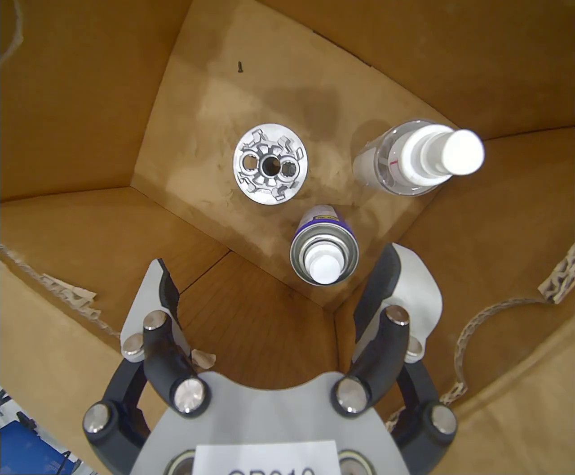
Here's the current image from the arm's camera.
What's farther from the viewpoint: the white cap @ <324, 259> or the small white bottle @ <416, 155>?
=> white cap
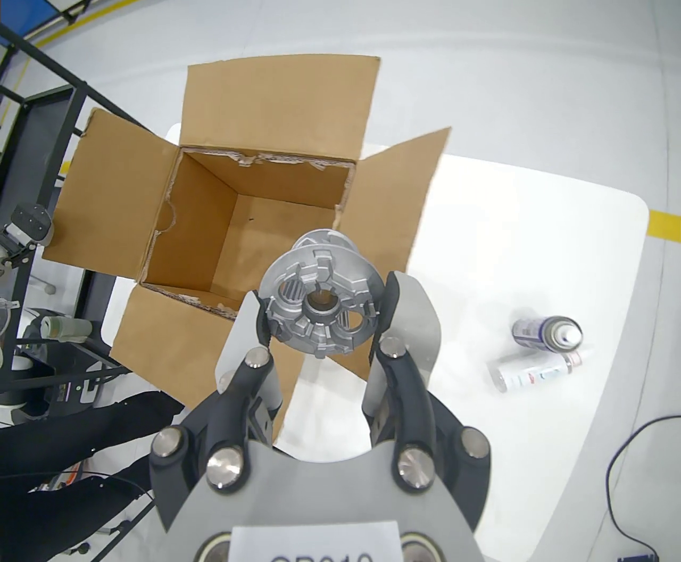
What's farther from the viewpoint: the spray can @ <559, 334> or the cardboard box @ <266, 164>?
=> cardboard box
